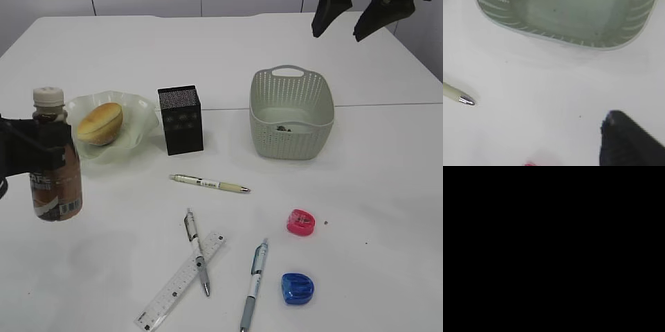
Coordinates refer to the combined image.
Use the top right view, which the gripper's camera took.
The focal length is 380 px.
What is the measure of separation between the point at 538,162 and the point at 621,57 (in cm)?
13.6

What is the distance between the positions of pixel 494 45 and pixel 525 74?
46 millimetres

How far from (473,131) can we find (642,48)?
0.195 meters

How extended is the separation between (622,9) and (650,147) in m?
0.305

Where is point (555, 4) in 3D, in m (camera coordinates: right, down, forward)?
(0.002, -0.082, 0.395)

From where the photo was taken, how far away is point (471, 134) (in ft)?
1.325

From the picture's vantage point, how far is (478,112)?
1.324 ft

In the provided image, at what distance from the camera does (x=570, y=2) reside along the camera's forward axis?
1.290 ft

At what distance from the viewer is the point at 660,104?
38.7cm

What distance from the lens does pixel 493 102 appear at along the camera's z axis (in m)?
0.402

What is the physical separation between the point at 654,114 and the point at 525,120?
128 millimetres

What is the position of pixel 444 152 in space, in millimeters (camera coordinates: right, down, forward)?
(-117, 75, 406)

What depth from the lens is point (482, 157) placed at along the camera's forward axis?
402 mm

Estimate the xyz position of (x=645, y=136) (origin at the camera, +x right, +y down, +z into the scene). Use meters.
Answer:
(0.023, 0.014, 0.103)

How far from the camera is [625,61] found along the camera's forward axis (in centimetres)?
39.0

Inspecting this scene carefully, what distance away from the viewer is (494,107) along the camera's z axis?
402mm

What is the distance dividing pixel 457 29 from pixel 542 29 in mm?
96

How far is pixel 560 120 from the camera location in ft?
1.298
